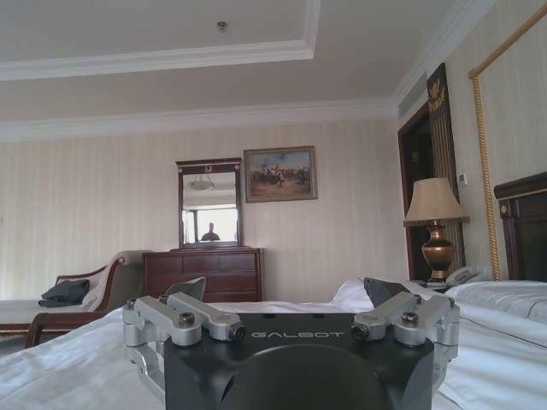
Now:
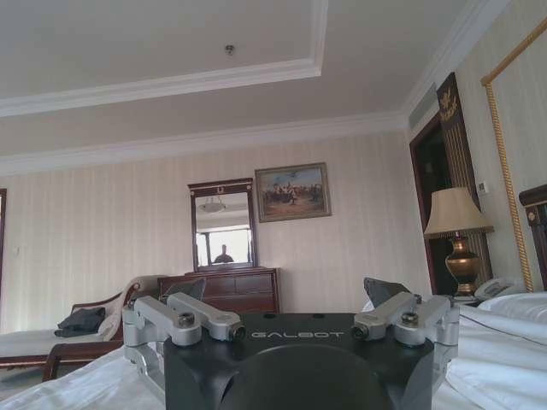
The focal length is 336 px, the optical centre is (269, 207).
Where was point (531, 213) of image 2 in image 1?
[503, 207]
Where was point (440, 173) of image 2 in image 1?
[426, 162]
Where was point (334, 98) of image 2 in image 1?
[326, 82]
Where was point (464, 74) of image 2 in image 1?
[453, 66]
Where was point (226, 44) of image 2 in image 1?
[218, 21]
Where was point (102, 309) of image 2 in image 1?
[87, 282]
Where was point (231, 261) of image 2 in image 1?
[217, 240]
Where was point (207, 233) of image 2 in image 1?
[195, 211]
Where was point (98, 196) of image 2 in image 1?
[85, 168]
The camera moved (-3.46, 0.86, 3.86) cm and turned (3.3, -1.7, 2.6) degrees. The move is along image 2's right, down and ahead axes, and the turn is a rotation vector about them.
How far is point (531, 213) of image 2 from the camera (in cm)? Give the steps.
Match in image 1: (503, 207)
Lens distortion: small
Without the rotation = (503, 207) rotated by (-3.3, 1.7, -2.6) degrees = (519, 215)
Shift in x = 519 - 531 = -12 px
Pixels from centre = 519 - 269 = 250 px
Depth = (focal length * move right - pixels from centre * move ahead) / shift = (336 * (-3.46) - 250 * 3.86) / (-12) = (-1162.56 - 965) / (-12) = -2127.56 / (-12) = 177.3 cm
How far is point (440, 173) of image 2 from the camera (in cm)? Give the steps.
Match in image 1: (426, 162)
Lens distortion: small
Without the rotation = (426, 162) rotated by (-3.3, 1.7, -2.6) degrees = (435, 174)
Shift in x = 435 - 440 = -5 px, too small to triangulate
Depth: about 345.8 cm
